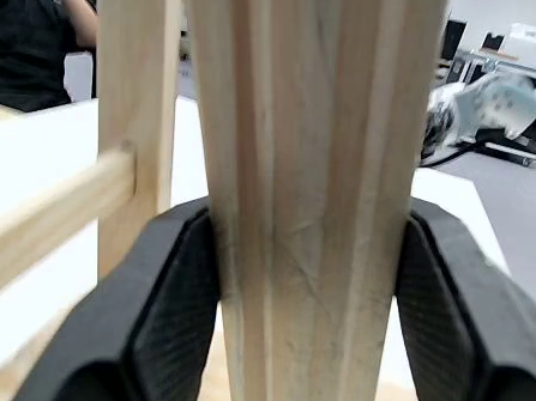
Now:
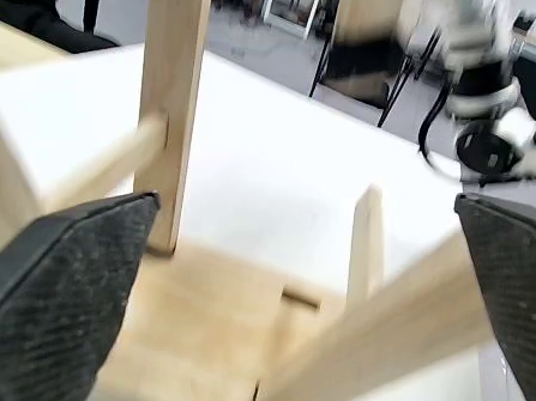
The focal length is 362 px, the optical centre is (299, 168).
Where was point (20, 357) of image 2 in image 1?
on the gripper
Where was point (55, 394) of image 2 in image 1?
on the gripper
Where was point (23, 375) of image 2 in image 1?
on the gripper
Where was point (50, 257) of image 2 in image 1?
on the gripper
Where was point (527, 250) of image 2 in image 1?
on the gripper
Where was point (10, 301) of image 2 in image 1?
on the gripper
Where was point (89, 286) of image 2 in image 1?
on the gripper
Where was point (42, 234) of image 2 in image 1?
on the gripper
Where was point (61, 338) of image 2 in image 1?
on the gripper
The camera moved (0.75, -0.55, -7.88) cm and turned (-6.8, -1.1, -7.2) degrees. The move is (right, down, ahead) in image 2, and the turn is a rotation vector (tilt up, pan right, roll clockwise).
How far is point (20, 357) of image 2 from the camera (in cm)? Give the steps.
In image 1: it moves with the camera, so can't triangulate
Depth ≈ 5.3 cm
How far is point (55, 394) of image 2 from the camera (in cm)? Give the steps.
In image 1: it moves with the camera, so can't triangulate
Depth ≈ 6.0 cm
